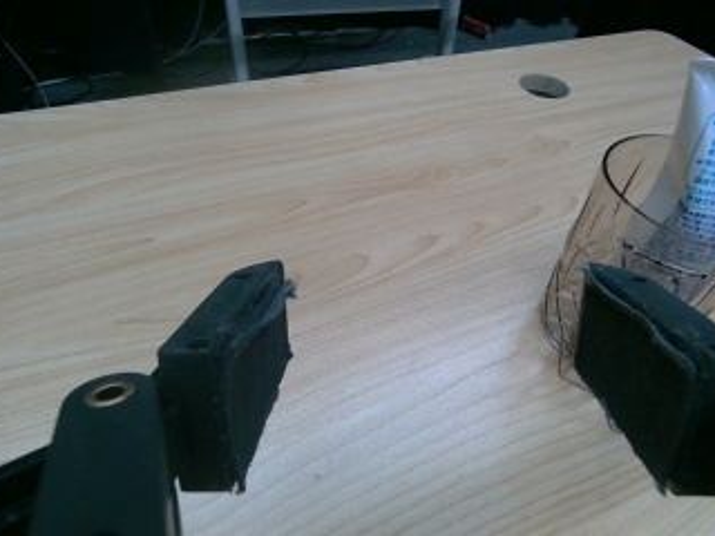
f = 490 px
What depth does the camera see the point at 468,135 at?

About 39.6 cm.

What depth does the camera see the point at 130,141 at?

About 36.9 cm.

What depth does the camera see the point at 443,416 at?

About 23.0 cm.

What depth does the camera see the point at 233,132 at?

About 38.3 cm.

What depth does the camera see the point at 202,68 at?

About 172.5 cm.

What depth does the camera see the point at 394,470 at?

About 21.3 cm.

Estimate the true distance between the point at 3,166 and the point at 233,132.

About 15.4 cm.

